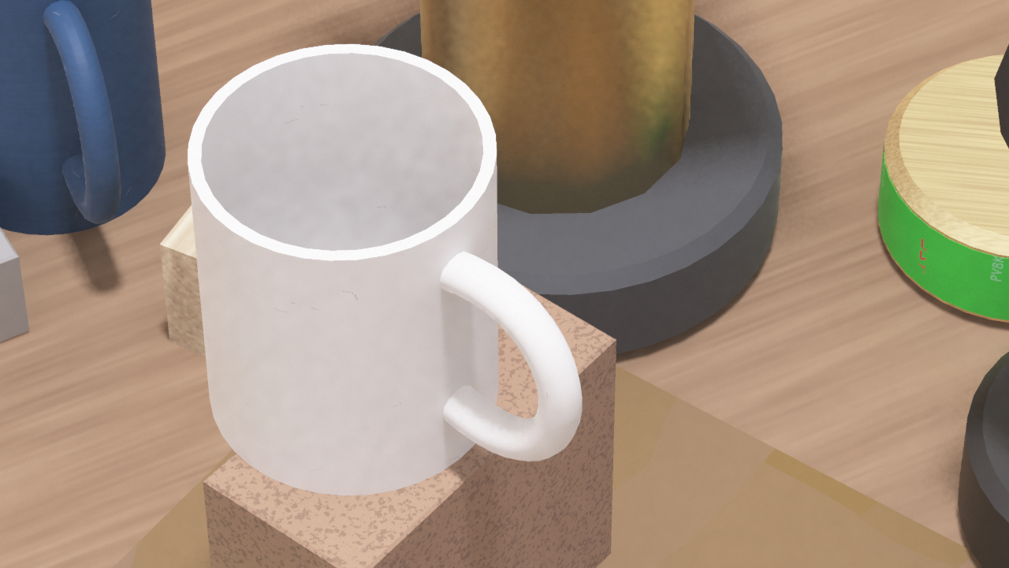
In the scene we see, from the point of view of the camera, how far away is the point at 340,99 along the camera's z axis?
2.876 feet

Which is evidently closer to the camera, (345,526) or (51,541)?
(345,526)

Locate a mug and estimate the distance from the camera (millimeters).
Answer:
[370,322], 835 millimeters

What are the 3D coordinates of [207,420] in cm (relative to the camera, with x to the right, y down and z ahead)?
(-8.4, 3.9, 105.4)

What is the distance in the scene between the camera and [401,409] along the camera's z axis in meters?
0.859

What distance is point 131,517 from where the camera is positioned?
40.51 inches

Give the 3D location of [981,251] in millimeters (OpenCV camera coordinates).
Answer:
(135, -9, 1056)

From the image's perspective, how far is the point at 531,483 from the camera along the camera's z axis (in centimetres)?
91.2

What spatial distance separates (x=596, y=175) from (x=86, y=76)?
145 millimetres

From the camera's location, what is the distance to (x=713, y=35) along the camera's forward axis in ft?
3.643

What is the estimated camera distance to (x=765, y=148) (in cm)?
107.7

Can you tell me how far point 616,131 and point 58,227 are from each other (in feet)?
0.579

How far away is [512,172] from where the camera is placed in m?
1.050

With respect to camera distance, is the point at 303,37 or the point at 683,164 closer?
the point at 683,164

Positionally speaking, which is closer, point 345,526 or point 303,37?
point 345,526

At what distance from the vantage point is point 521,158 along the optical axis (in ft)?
3.429

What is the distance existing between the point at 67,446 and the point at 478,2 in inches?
6.79

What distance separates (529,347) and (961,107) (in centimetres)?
30.1
